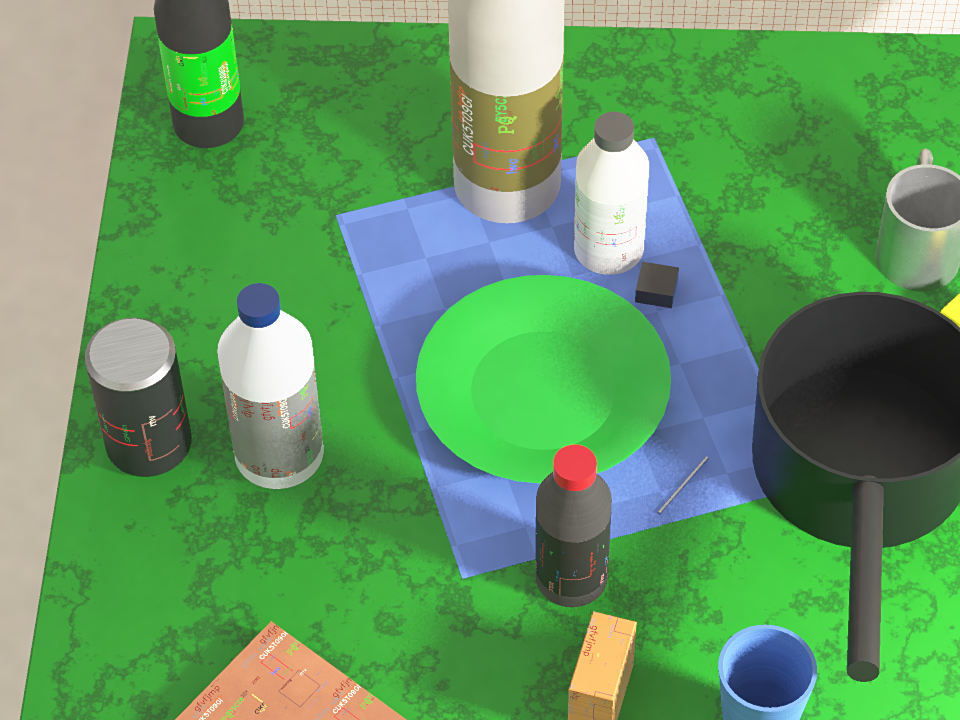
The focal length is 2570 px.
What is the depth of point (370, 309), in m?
2.043
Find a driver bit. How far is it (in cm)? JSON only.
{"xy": [683, 485], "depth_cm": 193.9}
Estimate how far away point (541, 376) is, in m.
1.998
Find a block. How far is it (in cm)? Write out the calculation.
Position in the image: (656, 284)
Edges: (653, 304), (660, 264)
Size in the image = sqrt((660 - 653)^2 + (304 - 264)^2) = 41 px
Physical size ≈ 3.3 cm
Depth = focal length * physical size / size in the image = 2570 * 3.3 / 41 = 206.9 cm
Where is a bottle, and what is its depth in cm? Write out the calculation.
Position in the image: (270, 392)
Edges: (224, 391), (315, 380)
Size in the image = sqrt((315 - 224)^2 + (391 - 380)^2) = 92 px
Physical size ≈ 6.6 cm
Depth = focal length * physical size / size in the image = 2570 * 6.6 / 92 = 184.4 cm
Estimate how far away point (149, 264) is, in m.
2.073
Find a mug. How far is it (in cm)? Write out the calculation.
Position in the image: (921, 227)
Edges: (917, 158), (917, 290)
Size in the image = 290 - 158 = 132 px
Physical size ≈ 11.1 cm
Depth = focal length * physical size / size in the image = 2570 * 11.1 / 132 = 216.1 cm
